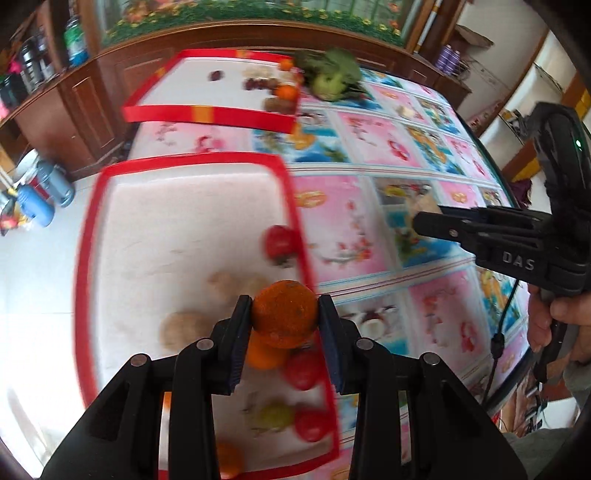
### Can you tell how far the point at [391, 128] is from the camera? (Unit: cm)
It's about 34.4 centimeters away.

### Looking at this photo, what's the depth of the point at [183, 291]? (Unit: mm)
Maybe 178 millimeters.

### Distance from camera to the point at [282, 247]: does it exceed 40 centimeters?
nope

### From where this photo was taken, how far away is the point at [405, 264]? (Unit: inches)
It's 9.1 inches away.

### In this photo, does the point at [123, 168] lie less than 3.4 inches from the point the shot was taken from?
nope

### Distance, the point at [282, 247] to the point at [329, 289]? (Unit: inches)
roughly 2.5 inches

